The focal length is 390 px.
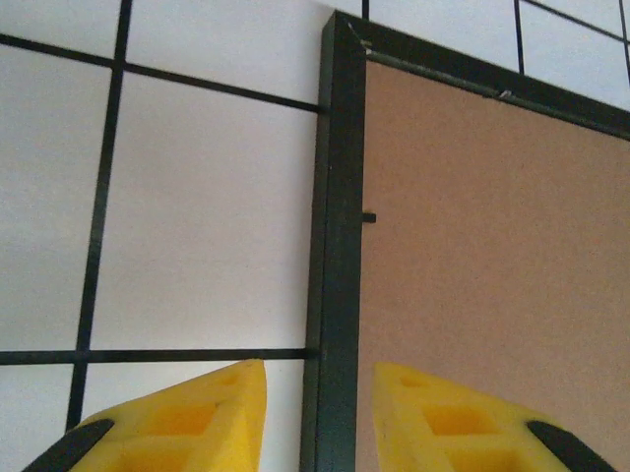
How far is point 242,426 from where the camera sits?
6.6 centimetres

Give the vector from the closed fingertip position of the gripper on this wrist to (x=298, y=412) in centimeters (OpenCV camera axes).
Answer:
(-0.7, 3.0, 4.8)

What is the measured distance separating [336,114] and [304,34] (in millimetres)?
43

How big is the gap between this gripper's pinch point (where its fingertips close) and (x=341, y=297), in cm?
5.3

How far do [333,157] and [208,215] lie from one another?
5.2 cm

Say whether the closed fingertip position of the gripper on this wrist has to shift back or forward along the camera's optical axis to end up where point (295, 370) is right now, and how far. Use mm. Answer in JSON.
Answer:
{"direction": "forward", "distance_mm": 50}

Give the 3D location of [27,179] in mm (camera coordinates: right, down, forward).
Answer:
(-91, -19, 122)

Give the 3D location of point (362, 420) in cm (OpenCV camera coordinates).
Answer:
(1.9, 6.9, 14.8)

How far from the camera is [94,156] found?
130mm

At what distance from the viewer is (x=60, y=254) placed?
122 mm

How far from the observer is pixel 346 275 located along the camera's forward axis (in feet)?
0.48

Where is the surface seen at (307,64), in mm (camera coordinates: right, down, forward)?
(-2, -75, 167)

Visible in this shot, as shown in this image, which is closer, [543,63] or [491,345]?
[491,345]

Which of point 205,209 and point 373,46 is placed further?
point 373,46

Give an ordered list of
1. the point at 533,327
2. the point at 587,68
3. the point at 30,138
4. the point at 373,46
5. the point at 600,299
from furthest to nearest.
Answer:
the point at 587,68
the point at 600,299
the point at 533,327
the point at 373,46
the point at 30,138

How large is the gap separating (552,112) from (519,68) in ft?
0.10

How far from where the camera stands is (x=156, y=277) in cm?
13.1

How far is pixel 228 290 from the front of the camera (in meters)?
0.14

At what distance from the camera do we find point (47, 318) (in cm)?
11.8

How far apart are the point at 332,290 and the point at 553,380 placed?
0.13m

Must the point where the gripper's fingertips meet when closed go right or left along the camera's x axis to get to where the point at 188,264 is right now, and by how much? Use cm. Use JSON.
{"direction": "left", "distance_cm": 4.5}

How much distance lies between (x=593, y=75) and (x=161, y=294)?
28.0 centimetres

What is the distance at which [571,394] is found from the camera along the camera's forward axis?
0.631 ft

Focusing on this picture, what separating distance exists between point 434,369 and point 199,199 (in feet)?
0.39

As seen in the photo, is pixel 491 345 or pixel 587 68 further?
pixel 587 68

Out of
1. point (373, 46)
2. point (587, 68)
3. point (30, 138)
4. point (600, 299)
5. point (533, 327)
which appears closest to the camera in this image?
point (30, 138)

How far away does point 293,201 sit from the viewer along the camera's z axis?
155 mm
